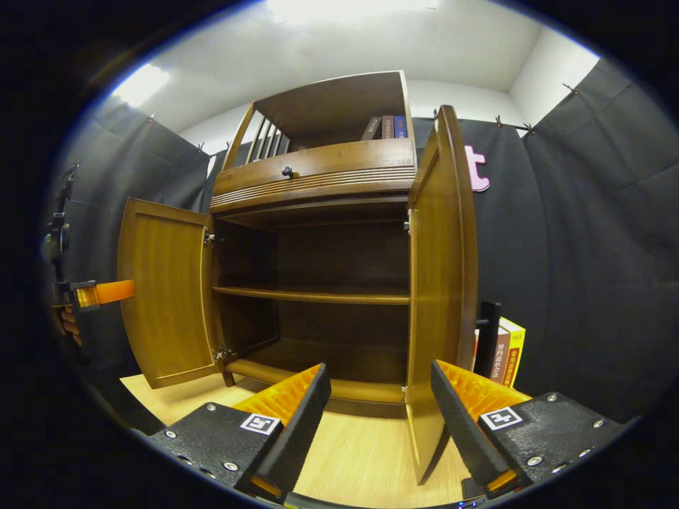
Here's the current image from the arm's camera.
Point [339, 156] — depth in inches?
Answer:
19.0
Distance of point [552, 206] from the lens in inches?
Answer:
26.4
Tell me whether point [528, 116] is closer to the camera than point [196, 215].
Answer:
No.
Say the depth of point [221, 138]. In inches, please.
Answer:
60.6
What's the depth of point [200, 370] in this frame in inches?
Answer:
19.6
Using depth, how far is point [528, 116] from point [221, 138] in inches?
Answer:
102.6
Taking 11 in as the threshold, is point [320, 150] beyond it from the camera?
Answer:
Yes.
